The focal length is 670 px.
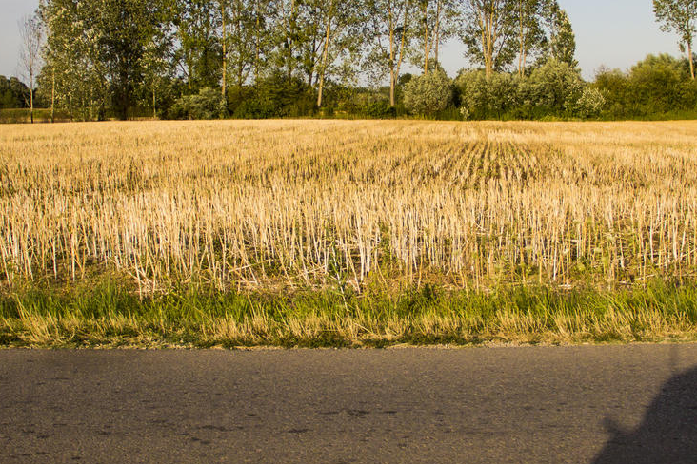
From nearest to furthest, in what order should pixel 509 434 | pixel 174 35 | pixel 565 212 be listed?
pixel 509 434, pixel 565 212, pixel 174 35

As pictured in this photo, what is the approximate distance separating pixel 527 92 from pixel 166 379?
62.9 m

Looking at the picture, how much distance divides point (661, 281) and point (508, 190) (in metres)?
6.85

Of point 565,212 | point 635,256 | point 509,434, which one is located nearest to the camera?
point 509,434

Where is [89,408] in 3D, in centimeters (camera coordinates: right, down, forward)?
(-154, 105, 418)

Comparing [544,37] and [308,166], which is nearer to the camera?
[308,166]

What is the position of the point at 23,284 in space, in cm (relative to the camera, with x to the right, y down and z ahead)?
(-345, 55, 739)

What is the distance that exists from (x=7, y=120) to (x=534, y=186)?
70.8 metres

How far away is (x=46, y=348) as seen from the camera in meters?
5.41

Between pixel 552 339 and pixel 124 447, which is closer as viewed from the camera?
pixel 124 447

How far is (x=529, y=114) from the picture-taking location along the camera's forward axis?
2444 inches

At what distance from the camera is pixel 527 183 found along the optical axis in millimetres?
15112

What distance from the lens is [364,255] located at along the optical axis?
8.18 metres

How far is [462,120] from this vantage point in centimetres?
6135

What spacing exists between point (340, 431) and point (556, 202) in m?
7.34

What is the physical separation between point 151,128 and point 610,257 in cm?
3980

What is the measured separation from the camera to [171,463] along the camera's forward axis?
137 inches

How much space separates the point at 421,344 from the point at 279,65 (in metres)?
64.8

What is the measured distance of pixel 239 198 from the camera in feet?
37.0

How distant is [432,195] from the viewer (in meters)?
12.2

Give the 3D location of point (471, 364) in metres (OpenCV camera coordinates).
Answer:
(0.87, 0.93, 4.72)

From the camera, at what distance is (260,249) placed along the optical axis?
905 centimetres

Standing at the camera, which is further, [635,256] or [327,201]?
[327,201]
